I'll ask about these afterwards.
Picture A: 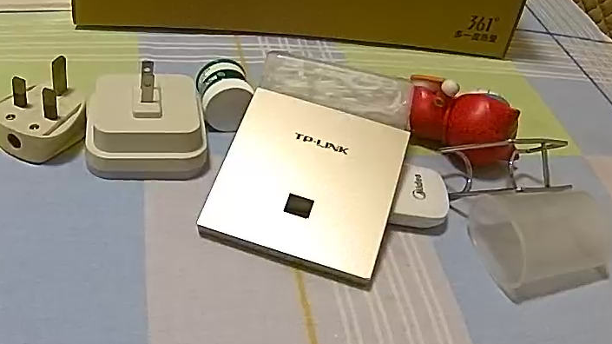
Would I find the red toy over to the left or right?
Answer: right
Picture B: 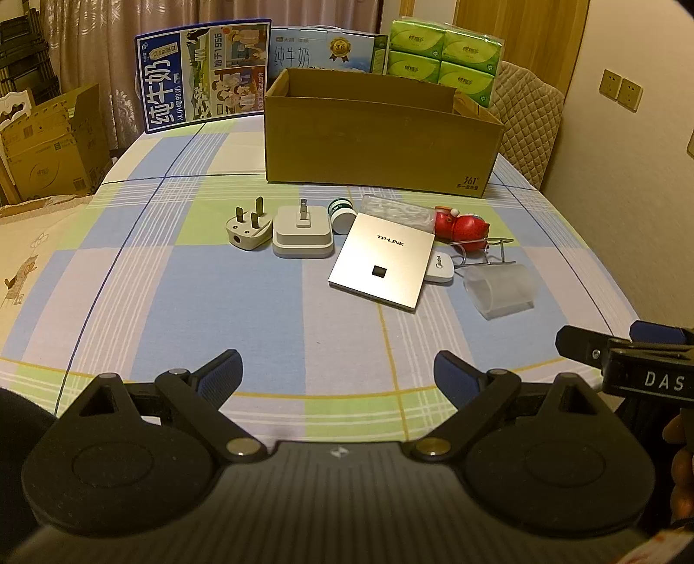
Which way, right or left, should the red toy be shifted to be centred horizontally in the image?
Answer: left
